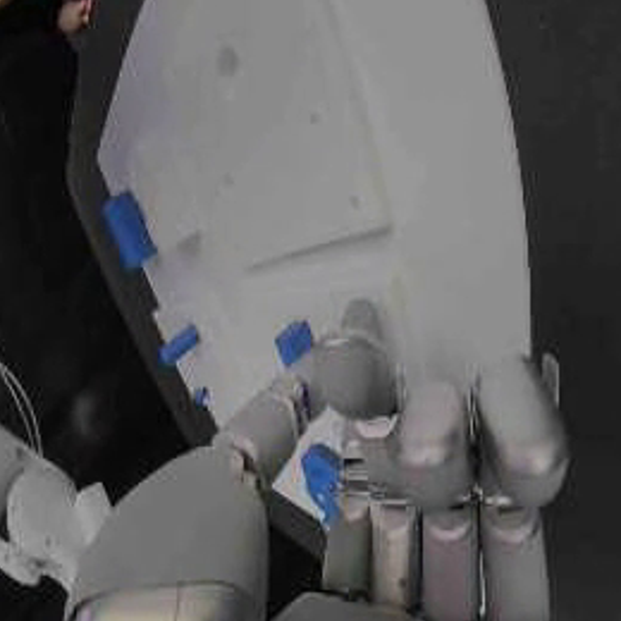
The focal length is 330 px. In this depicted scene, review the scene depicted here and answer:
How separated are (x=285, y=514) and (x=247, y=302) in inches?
11.11

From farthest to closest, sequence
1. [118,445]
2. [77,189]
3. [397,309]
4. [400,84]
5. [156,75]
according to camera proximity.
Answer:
[118,445], [77,189], [156,75], [397,309], [400,84]

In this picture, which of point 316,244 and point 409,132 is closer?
point 409,132

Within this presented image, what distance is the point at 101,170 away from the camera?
323 millimetres

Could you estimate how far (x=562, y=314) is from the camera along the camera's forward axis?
0.325ft

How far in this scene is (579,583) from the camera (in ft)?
0.395

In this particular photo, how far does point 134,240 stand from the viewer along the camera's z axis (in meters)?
0.262

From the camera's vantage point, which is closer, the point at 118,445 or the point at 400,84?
the point at 400,84

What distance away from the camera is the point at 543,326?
0.106m

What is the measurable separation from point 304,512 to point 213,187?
0.953 ft

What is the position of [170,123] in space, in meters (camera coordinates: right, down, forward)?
(-0.088, -0.101, 0.194)

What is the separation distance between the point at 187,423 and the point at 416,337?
53.2cm

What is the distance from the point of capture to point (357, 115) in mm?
118

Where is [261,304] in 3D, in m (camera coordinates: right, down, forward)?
(-0.031, -0.003, 0.208)

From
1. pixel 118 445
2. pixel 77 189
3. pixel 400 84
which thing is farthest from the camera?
pixel 118 445

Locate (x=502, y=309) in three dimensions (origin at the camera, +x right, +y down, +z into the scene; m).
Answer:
(0.071, -0.003, 0.110)

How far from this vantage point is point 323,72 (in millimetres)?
119

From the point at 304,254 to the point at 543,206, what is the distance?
110 millimetres

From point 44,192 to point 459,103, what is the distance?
3.501ft

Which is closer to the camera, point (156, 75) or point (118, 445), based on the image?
point (156, 75)

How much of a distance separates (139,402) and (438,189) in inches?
46.01

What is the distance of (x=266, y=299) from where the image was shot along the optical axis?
202 mm

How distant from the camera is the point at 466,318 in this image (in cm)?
12.2
